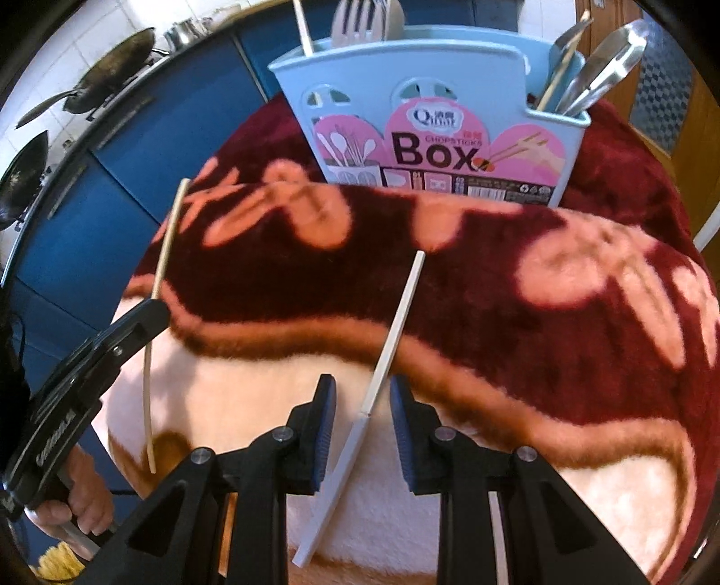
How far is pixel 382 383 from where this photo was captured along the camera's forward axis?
123 mm

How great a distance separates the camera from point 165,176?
1.465ft

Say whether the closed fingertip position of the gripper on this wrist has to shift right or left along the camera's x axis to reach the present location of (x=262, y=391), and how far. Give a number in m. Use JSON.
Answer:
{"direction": "left", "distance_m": 0.055}

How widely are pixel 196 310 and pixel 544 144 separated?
25.2 centimetres

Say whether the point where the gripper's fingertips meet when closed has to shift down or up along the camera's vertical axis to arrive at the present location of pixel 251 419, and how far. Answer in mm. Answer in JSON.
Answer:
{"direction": "down", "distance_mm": 22}

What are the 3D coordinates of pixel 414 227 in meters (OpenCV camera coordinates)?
(0.032, -0.051, 0.158)

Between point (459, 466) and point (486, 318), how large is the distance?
0.08 metres

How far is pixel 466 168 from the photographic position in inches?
5.73

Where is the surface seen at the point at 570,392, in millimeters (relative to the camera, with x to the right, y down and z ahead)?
(100, 38, 100)

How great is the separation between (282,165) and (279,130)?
66mm

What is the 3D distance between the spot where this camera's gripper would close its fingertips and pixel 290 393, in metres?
0.04

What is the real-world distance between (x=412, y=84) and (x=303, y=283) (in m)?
0.13

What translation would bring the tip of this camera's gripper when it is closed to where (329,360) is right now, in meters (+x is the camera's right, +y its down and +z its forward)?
(-0.017, -0.012, 0.008)

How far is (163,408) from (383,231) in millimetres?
194

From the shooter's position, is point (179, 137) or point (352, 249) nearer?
point (352, 249)

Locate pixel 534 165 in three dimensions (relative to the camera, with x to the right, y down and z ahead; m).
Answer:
(0.105, -0.088, 0.124)

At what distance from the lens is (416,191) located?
17.3 centimetres

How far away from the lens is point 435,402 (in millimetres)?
116

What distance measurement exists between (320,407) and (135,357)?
0.20m

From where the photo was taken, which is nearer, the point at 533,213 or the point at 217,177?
the point at 533,213

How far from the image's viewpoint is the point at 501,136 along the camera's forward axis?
115mm

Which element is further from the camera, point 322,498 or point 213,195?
point 213,195

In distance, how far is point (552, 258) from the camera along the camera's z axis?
0.13 m

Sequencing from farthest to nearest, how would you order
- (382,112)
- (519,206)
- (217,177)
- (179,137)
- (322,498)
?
(179,137) → (217,177) → (519,206) → (382,112) → (322,498)

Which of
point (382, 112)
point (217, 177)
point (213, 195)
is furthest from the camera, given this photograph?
point (217, 177)

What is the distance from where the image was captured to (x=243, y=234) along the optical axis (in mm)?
194

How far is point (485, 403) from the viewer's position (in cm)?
11.0
